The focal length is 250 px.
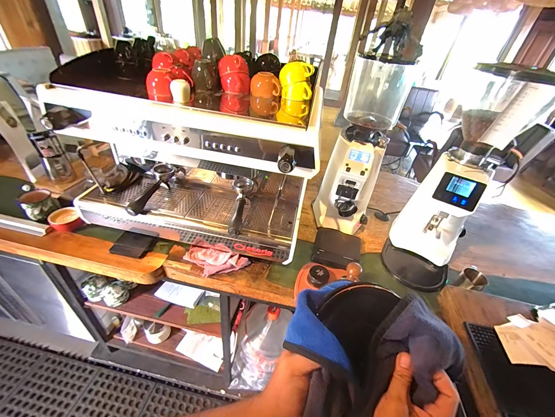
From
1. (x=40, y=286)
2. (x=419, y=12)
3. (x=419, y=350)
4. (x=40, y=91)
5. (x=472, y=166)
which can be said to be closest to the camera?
(x=419, y=350)

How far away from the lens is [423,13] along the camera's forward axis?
155.2 cm

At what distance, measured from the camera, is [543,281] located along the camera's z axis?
0.877 meters

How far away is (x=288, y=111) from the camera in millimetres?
823

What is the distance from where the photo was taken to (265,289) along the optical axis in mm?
737

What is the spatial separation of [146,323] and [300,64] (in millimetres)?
1361

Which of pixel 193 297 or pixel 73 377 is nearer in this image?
pixel 193 297

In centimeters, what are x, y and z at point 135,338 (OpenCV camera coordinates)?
(-73.2, 66.9, 126.4)

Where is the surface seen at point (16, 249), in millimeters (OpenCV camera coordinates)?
(-844, 133, 796)

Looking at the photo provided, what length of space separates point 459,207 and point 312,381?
733 mm

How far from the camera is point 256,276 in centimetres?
77.0

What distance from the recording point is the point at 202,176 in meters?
0.950

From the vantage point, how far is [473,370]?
1.784 ft

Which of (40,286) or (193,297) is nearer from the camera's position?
(193,297)

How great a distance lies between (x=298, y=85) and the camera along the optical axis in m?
0.782

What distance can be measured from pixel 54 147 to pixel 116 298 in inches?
24.86

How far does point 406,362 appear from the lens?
31.6 centimetres

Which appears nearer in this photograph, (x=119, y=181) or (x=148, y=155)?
(x=148, y=155)

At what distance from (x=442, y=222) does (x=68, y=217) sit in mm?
1273

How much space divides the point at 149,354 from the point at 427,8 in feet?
8.484

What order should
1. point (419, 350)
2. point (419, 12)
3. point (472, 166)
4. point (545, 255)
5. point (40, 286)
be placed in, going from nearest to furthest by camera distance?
point (419, 350)
point (472, 166)
point (545, 255)
point (40, 286)
point (419, 12)

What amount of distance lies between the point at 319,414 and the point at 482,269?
0.928m

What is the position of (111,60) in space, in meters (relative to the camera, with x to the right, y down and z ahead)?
(-0.564, -0.503, 0.836)
